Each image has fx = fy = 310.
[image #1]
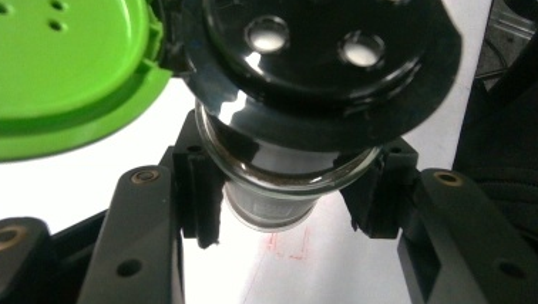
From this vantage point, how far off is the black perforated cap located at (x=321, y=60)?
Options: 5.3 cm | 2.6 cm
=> 5.3 cm
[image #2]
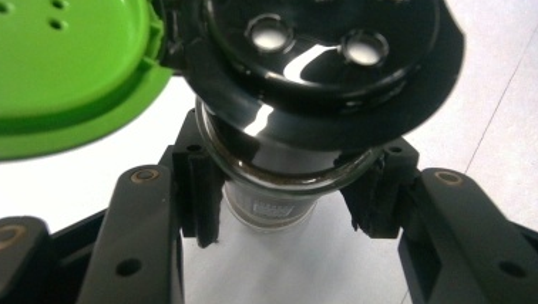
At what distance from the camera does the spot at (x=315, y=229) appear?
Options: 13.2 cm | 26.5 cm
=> 13.2 cm
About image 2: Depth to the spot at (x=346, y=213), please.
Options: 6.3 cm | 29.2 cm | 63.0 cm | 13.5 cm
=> 13.5 cm
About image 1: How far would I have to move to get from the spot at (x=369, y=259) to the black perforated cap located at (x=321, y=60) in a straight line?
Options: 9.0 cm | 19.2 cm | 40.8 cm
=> 19.2 cm
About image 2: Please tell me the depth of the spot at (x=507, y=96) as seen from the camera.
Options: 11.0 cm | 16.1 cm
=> 16.1 cm
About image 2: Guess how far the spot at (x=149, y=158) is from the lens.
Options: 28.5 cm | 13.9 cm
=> 13.9 cm
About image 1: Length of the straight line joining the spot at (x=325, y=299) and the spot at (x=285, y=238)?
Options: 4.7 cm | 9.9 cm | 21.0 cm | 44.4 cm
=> 4.7 cm
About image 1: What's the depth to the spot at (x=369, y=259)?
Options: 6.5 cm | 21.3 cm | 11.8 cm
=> 21.3 cm
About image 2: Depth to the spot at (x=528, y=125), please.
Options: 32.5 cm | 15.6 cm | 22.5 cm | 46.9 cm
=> 15.6 cm
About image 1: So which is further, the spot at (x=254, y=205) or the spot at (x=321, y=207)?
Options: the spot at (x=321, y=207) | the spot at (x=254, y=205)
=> the spot at (x=321, y=207)
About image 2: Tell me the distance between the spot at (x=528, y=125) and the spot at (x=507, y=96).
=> 1.8 cm
